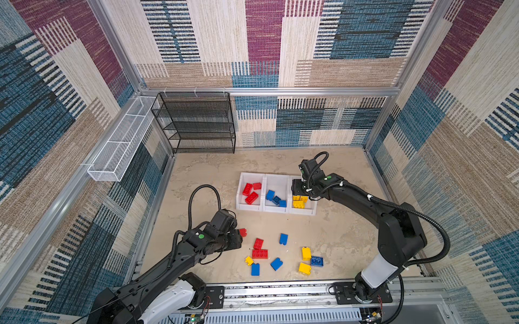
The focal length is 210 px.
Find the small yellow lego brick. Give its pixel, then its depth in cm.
(249, 261), 81.9 cm
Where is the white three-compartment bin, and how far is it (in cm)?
(256, 191), 102.0 cm
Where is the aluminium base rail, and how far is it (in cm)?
(268, 303), 74.3 cm
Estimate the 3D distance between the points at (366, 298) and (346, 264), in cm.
15.7
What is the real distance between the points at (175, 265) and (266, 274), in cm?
41.8
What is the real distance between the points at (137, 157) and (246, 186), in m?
0.52
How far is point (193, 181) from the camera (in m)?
1.09
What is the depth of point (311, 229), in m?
0.92
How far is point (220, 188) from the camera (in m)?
1.05
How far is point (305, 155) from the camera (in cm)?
119.2
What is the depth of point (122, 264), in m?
0.83
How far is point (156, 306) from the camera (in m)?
0.52
